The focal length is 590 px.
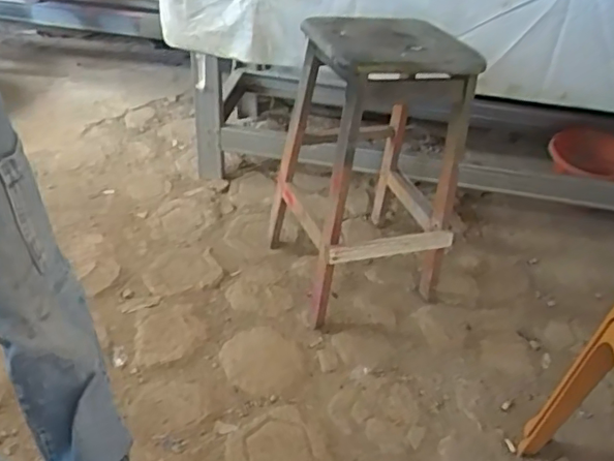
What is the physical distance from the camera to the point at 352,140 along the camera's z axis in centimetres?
104.6

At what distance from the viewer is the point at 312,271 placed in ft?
4.616

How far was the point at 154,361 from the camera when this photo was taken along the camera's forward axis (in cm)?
118.7

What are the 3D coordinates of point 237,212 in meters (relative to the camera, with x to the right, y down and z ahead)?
(-0.186, -0.048, 1.565)

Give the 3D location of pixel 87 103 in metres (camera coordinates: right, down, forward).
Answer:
(-0.775, -0.447, 2.072)

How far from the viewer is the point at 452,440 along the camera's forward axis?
1.063 meters

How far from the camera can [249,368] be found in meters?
1.184

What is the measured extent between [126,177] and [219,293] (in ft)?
1.908

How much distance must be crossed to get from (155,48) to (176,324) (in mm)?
1367

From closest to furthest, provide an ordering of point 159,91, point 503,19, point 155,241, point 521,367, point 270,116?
point 521,367
point 503,19
point 155,241
point 270,116
point 159,91

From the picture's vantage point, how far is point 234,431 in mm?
1072

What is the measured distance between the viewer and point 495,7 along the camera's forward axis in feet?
4.295

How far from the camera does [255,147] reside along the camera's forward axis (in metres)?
1.923

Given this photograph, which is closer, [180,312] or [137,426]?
[137,426]

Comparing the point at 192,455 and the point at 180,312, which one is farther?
the point at 180,312

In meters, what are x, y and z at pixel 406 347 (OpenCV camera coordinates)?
(0.216, 0.253, 1.268)

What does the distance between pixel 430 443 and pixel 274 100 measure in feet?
4.151

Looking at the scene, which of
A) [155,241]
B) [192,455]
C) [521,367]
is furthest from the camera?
[155,241]

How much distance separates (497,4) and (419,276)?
0.636m

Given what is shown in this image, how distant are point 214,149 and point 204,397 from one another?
2.406ft

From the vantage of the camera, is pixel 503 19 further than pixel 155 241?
No

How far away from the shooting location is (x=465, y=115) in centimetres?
113.5

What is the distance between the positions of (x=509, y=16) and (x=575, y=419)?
87.4 cm
